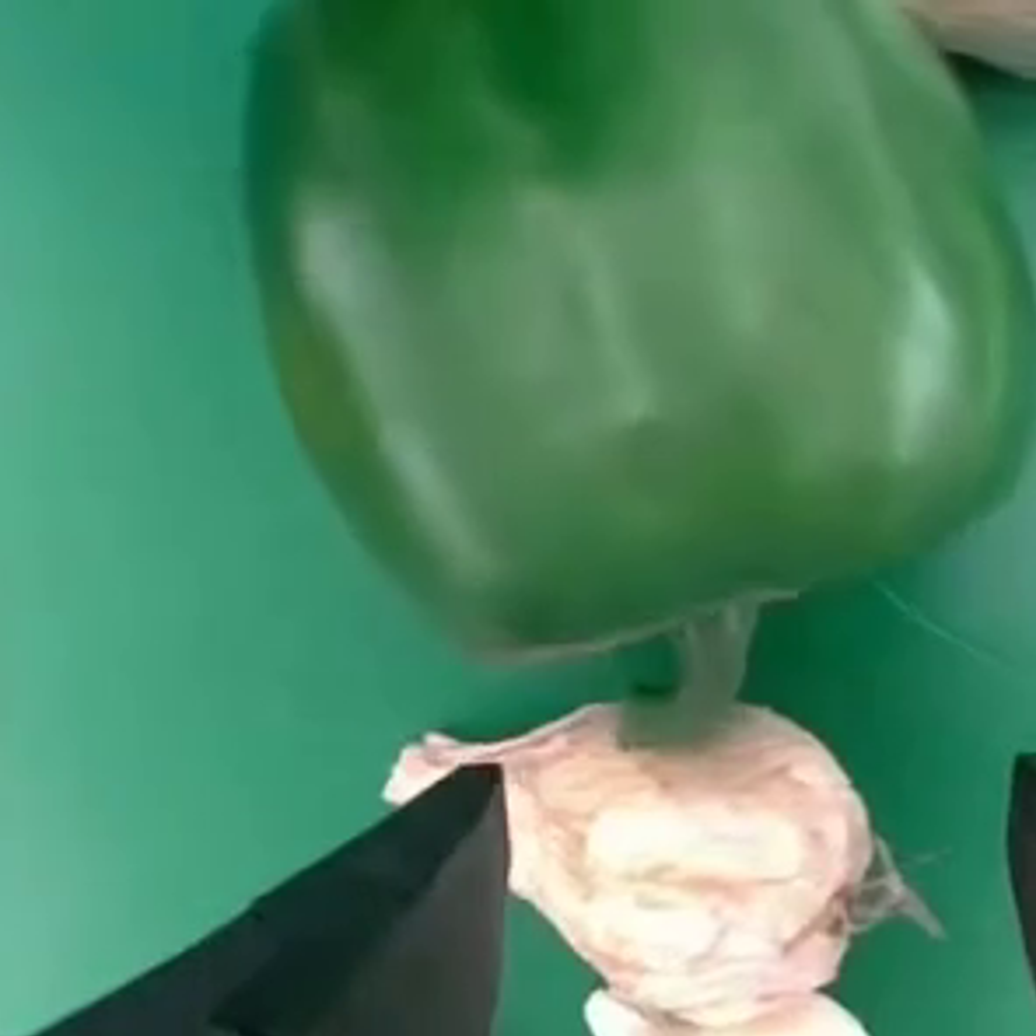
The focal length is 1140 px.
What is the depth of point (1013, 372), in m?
0.103
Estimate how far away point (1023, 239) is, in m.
0.159
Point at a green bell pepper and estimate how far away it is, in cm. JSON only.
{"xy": [642, 264], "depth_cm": 9.4}
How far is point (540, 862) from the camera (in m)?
0.146
